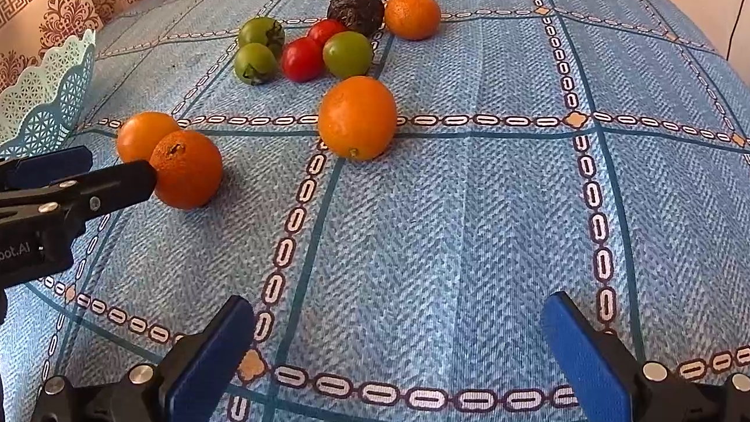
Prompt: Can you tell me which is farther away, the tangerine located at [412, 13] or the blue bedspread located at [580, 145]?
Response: the tangerine

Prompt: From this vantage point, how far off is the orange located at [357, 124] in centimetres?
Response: 14.8 centimeters

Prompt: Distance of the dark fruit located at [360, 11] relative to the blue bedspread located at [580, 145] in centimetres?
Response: 16.3 centimeters

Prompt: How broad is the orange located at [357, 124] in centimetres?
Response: 3.5 centimeters

